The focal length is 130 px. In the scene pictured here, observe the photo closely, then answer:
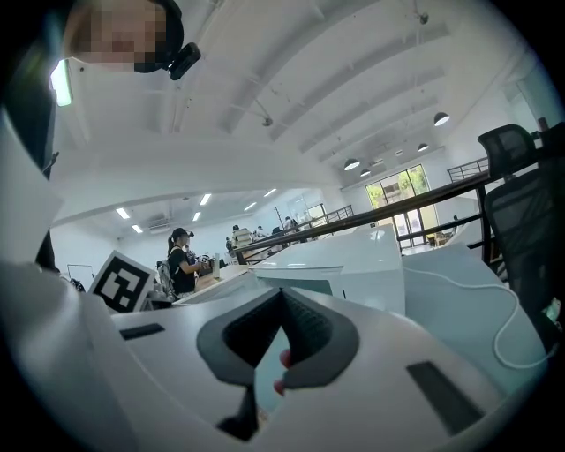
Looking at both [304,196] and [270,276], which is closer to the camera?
[270,276]

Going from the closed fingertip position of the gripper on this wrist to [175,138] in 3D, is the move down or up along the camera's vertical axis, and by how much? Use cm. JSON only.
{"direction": "up", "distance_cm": 170.5}

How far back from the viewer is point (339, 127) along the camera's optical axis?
347.0 centimetres

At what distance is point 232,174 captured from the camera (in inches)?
105.79

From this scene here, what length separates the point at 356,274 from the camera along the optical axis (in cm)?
19.3

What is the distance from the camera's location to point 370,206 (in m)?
5.19

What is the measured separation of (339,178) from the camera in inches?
245.95

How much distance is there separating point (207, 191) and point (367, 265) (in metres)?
2.74

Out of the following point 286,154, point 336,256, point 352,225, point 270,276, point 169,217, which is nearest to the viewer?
point 336,256

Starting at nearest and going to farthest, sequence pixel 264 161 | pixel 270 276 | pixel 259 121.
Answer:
1. pixel 270 276
2. pixel 259 121
3. pixel 264 161

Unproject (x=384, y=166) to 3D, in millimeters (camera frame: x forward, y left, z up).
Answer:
(4697, -4400, 2477)

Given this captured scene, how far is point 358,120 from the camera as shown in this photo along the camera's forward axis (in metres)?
3.27

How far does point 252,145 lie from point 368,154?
4.91 meters

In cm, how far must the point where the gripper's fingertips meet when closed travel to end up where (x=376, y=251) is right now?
23.4

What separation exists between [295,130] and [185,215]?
17.017 feet

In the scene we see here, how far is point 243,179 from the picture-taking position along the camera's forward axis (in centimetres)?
284.3

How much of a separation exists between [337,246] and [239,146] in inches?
135.54

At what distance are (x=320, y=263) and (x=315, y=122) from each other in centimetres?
438.9

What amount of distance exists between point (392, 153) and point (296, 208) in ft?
15.67

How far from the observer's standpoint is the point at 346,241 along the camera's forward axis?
394mm

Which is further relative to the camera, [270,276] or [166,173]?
[166,173]

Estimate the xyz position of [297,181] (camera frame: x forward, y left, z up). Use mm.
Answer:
(4126, -488, 1346)

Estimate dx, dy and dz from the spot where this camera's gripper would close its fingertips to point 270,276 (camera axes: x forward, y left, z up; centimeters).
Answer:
(29.2, 3.0, -11.2)

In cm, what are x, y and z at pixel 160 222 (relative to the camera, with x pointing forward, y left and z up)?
(460.8, 530.7, 7.1)

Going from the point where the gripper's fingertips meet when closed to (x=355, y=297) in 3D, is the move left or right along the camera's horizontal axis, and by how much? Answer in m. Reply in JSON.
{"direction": "right", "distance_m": 0.136}

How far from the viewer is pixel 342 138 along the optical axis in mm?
4147

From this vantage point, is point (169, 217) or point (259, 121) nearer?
point (259, 121)
